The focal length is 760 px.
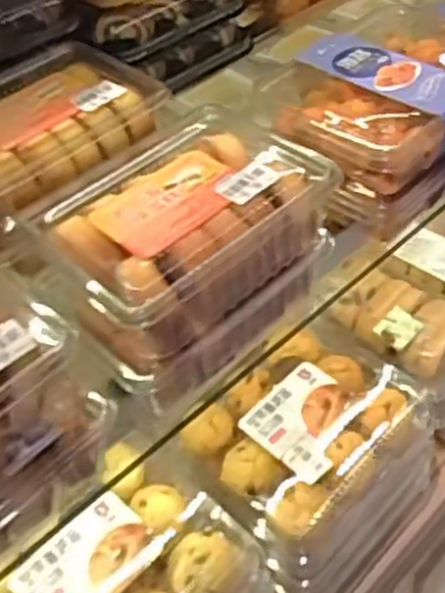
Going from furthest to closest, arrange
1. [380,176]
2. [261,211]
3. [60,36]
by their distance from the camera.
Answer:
[60,36] → [380,176] → [261,211]

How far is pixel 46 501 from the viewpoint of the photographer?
510 millimetres

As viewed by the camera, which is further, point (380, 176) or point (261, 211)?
point (380, 176)

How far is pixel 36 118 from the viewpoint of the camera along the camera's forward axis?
2.087 ft

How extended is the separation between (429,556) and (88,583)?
548mm

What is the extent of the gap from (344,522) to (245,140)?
378 millimetres

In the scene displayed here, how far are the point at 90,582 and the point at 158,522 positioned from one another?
0.070 m

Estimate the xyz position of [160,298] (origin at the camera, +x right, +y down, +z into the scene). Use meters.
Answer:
(-0.036, -0.001, 0.471)

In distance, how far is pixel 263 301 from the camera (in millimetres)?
547

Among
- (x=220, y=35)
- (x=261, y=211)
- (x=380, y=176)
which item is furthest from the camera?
(x=220, y=35)

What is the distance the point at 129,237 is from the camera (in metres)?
0.515

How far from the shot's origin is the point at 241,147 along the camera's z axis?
57.6 cm

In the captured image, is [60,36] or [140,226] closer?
[140,226]

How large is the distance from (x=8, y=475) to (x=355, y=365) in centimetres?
42.6

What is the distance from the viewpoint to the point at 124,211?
0.535 meters

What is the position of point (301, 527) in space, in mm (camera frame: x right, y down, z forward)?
(71, 197, 689)

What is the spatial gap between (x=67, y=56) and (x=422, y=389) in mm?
497

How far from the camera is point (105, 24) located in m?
0.827

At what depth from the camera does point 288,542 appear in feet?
2.285

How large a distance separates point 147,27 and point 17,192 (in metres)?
0.343

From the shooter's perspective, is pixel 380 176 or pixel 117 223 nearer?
pixel 117 223

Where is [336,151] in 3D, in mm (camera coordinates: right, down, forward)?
(92, -117, 596)

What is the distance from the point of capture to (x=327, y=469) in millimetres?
724
